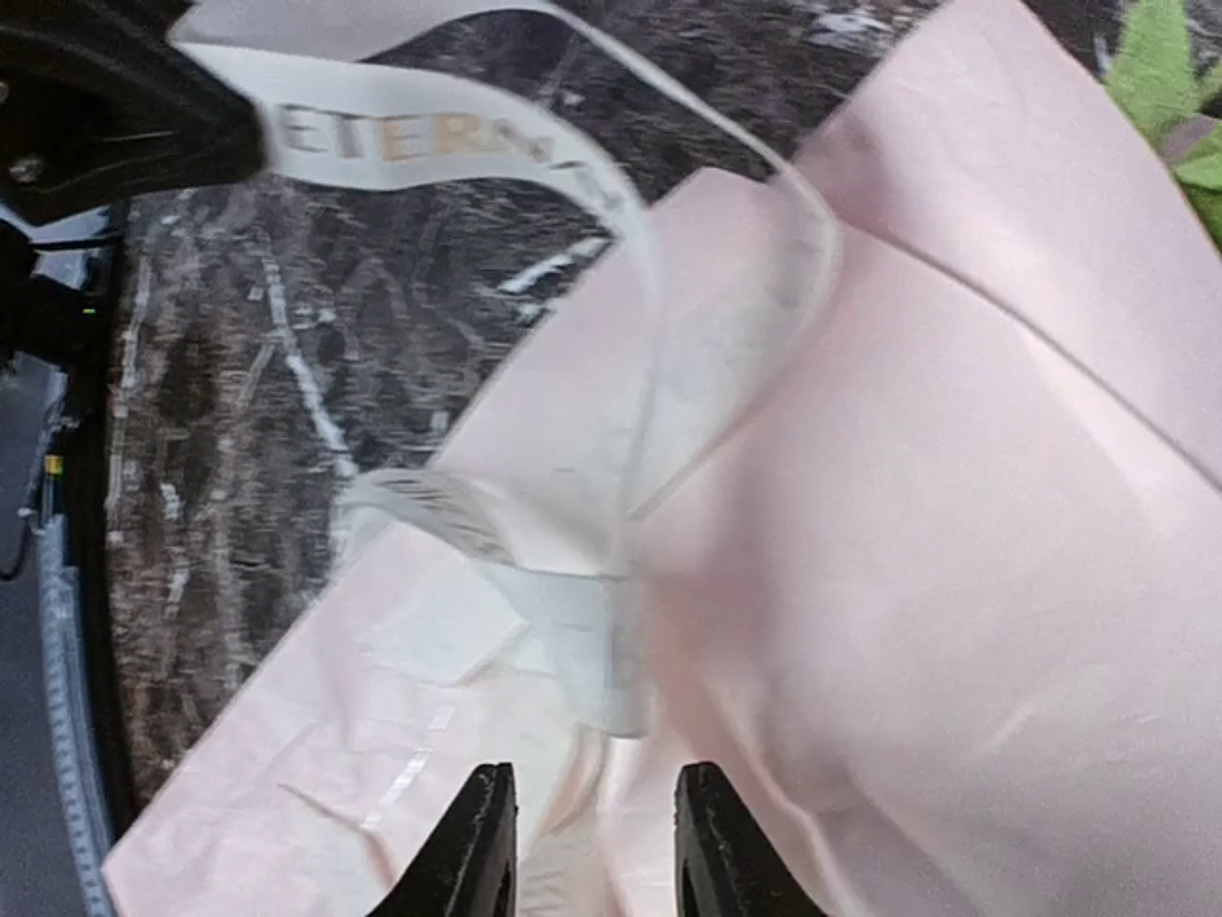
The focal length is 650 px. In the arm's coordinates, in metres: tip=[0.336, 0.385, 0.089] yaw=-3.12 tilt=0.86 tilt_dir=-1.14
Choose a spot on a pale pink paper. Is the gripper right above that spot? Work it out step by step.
Pale pink paper: at (936, 581)
Spot straight below the gripper: (667, 762)
Gap right in the picture ≈ 0.054 m
Gap up in the picture ≈ 0.031 m
Picture right, in the arm's axes = (cos(yaw), sin(yaw)) = (cos(-3.12), sin(-3.12)) = (-1.000, -0.022)
Picture up, in the arm's axes = (-sin(yaw), cos(yaw)) = (0.022, -1.000)
Move = gap right · picture right + gap up · picture up = 0.054 · (-1.000, -0.022) + 0.031 · (0.022, -1.000) = (-0.053, -0.032) m
Target = tip + move = (0.336, 0.385) + (-0.053, -0.032) = (0.283, 0.353) m
Distance to move = √((-0.053)² + (-0.032)²) = 0.062 m
Lined up (within 0.02 m)? 0.062 ≥ 0.02, so no
